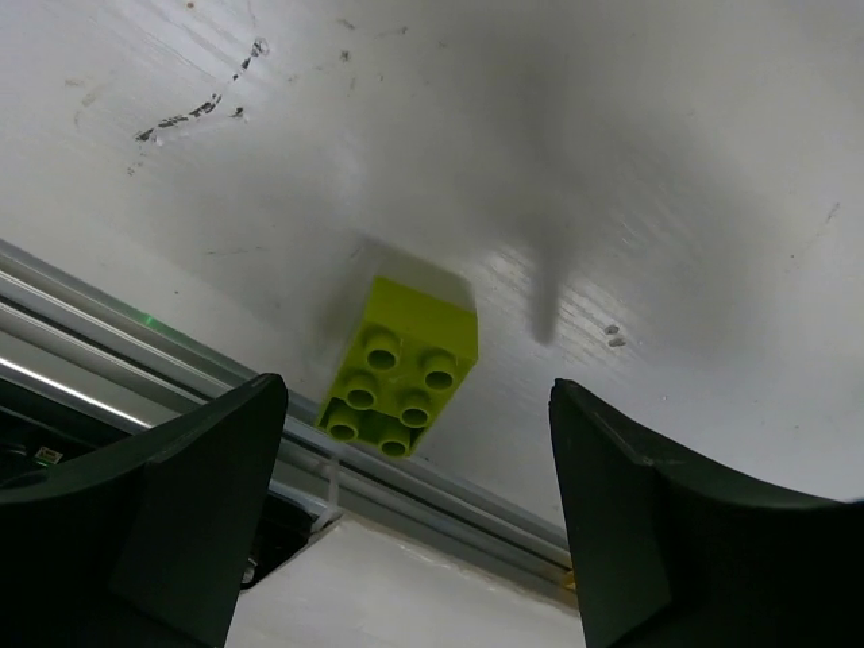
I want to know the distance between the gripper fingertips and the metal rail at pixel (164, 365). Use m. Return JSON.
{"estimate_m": 0.087}

